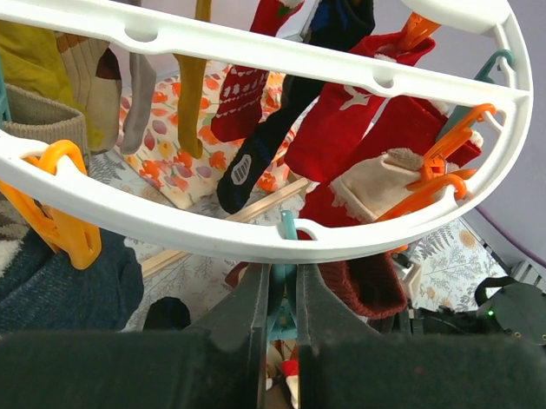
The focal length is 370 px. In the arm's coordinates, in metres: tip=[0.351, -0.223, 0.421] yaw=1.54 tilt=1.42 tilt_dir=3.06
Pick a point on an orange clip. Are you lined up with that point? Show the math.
Orange clip: at (420, 26)
Where the gripper would land if lowered straight down: (285, 259)
Offset right in the picture ≈ 0.084 m
Offset up in the picture ≈ 0.170 m
Picture right, in the arm's axes = (cos(yaw), sin(yaw)) = (cos(1.54), sin(1.54)) = (0.031, 1.000)
Picture up, in the arm's axes = (-sin(yaw), cos(yaw)) = (-1.000, 0.031)
Move = offset right × picture right + offset up × picture up = 0.084 × (0.031, 1.000) + 0.170 × (-1.000, 0.031) = (-0.167, 0.089) m
Target = tip + move = (0.351, -0.223) + (-0.167, 0.089) = (0.184, -0.134) m
Distance to move = √((-0.167)² + 0.089²) = 0.189 m
Lined up (within 0.02 m)? 0.189 ≥ 0.02, so no
